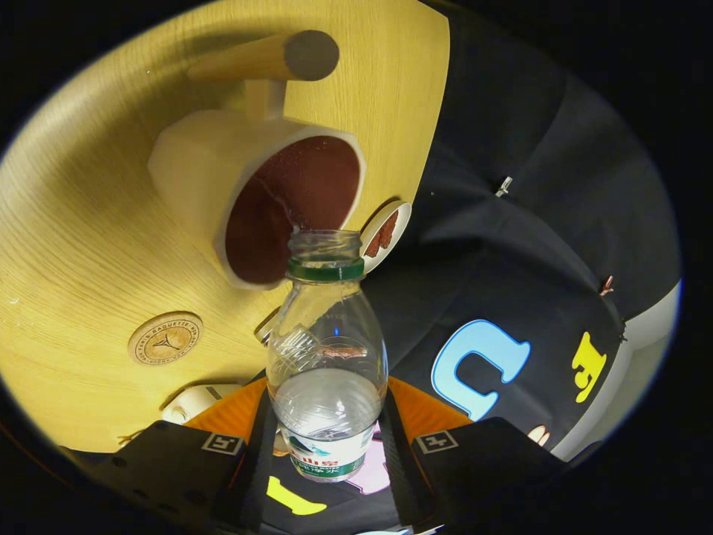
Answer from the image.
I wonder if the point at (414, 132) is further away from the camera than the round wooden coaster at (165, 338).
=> yes
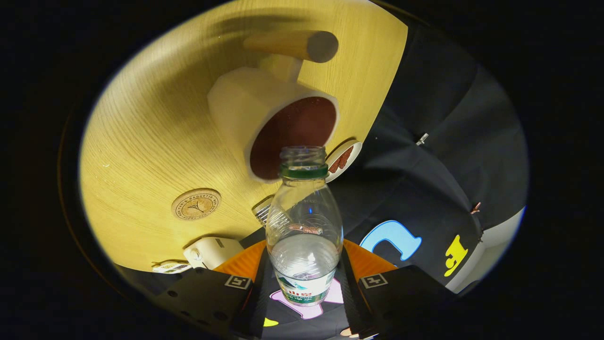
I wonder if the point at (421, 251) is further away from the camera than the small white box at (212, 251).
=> yes
